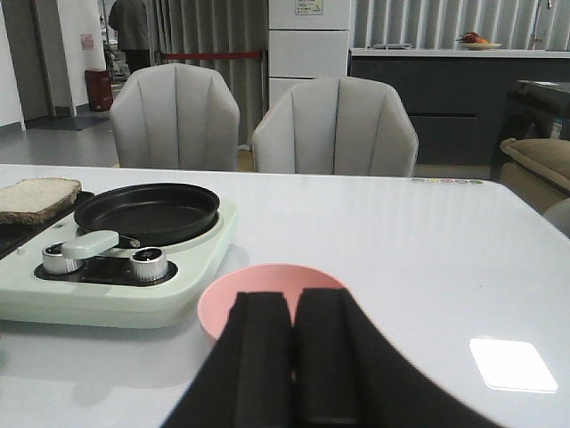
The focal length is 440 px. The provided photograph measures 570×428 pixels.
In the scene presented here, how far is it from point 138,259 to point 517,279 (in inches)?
17.04

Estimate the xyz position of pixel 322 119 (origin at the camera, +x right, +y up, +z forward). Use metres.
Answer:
(0.124, 0.260, 1.352)

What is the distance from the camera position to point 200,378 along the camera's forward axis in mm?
78

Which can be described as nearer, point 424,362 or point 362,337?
point 362,337

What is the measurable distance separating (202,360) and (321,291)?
0.312 metres

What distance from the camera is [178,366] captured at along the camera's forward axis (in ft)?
1.259

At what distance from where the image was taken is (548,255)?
0.588 metres

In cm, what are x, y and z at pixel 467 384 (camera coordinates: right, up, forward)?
(15.3, -15.0, 36.7)

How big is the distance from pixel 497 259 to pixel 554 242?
0.376 feet

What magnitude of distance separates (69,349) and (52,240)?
13.1 cm

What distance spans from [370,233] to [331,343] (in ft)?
1.858

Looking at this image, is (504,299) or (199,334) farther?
(504,299)

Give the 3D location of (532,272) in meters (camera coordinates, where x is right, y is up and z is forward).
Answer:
(0.308, -0.085, 0.546)

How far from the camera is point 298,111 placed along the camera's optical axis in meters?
1.342

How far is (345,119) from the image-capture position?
1.341m

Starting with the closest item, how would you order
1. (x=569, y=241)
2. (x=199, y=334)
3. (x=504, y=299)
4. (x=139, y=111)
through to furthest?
(x=199, y=334)
(x=504, y=299)
(x=569, y=241)
(x=139, y=111)

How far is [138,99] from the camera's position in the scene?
1.714 m

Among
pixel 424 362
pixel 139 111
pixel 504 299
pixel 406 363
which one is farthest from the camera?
pixel 139 111

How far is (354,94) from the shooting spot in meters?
1.334

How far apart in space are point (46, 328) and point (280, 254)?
276mm

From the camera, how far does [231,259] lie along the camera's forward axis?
562 millimetres

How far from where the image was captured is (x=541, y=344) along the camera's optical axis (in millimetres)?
416
